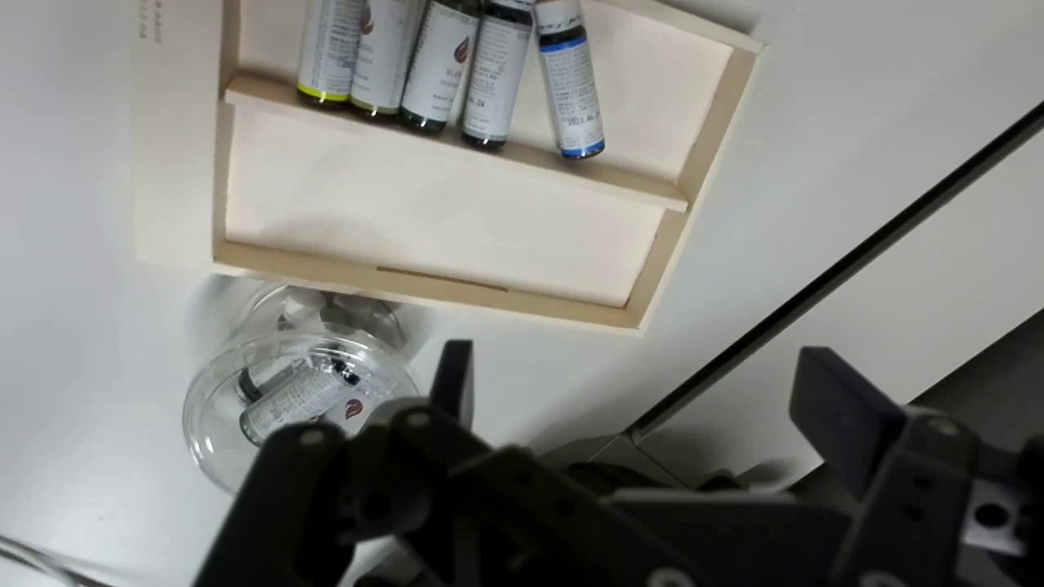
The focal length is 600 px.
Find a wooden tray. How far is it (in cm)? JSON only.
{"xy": [295, 194], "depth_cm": 31.9}
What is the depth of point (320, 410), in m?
0.315
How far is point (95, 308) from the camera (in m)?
0.330
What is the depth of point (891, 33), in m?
0.337
